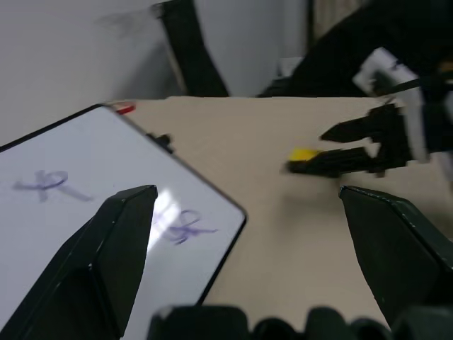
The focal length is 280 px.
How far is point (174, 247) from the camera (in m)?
0.23
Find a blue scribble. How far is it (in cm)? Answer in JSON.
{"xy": [54, 180], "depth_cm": 22.0}
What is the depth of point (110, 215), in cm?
7.1
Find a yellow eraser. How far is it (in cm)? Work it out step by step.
Pixel: (299, 155)
Endpoints: (291, 155), (317, 155)
Span in the image = 317 - 291 = 26 px
Actual span ≈ 3.7 cm
Distance = focal length * actual span / span in the image = 280 * 3.7 / 26 = 39.8 cm
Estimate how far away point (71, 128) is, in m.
0.26
